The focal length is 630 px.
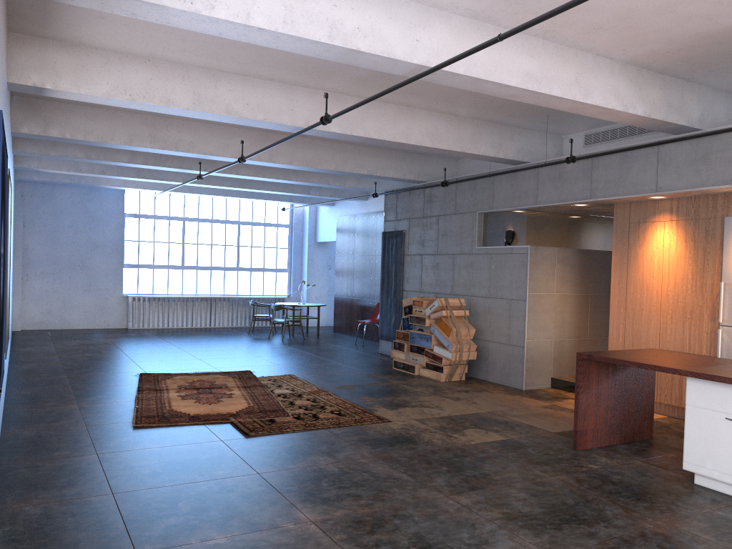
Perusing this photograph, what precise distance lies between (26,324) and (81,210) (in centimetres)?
308

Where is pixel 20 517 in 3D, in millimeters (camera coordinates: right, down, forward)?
(-2450, 1506, 4166)

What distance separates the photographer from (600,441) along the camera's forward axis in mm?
6362

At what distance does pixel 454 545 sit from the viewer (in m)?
3.95

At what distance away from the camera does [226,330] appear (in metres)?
16.7

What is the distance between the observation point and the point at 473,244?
10.5 m

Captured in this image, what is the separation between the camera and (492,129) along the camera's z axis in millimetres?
9470

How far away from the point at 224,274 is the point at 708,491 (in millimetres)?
14838

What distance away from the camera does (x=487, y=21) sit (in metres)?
5.68

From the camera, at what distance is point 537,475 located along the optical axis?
538cm

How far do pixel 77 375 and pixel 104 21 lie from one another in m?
5.50

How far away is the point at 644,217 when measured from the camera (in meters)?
8.19

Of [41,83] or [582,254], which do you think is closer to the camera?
[41,83]

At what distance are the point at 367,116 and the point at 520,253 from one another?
3.05 meters

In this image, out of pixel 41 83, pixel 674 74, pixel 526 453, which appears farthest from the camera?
pixel 674 74

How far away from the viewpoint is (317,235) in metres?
18.6

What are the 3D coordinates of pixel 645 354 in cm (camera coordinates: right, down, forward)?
(249, 65, 623)

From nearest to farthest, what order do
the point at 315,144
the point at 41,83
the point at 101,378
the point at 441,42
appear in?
the point at 441,42
the point at 41,83
the point at 101,378
the point at 315,144

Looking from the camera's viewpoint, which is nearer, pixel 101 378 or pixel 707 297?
pixel 707 297

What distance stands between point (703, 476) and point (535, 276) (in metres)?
4.55

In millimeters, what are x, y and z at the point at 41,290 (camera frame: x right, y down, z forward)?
(-8616, 55, 15500)

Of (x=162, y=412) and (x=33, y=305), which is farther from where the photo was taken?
(x=33, y=305)

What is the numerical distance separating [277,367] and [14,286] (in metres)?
8.30
